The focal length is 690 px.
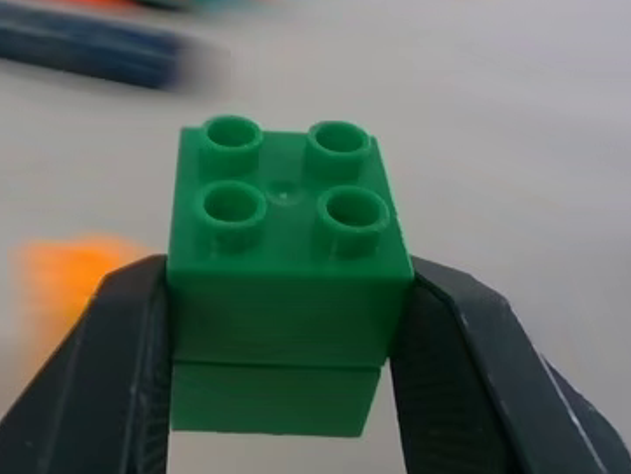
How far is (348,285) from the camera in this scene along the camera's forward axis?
9.0 centimetres

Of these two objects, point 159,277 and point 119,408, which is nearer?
point 119,408

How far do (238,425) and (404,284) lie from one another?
0.038 metres

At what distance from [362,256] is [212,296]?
0.066ft

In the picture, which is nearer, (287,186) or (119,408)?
(119,408)

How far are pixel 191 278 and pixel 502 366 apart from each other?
0.039 m

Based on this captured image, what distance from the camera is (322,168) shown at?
100 mm

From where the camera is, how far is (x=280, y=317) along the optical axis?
0.305 ft

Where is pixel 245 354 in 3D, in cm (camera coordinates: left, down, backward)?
(1.0, 1.7, -9.8)

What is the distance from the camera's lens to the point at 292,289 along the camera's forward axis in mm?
89

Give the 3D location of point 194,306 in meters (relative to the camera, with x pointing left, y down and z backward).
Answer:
(0.016, 0.009, -0.091)

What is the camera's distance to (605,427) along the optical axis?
6.9cm

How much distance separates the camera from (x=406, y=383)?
93mm

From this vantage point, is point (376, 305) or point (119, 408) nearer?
point (119, 408)

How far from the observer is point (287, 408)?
10.6 centimetres

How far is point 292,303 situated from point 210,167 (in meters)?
0.024

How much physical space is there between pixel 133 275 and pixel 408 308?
0.118ft

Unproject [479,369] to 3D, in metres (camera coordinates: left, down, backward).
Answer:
(-0.016, 0.013, -0.071)

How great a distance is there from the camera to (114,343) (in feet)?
0.234

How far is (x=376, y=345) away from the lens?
98mm
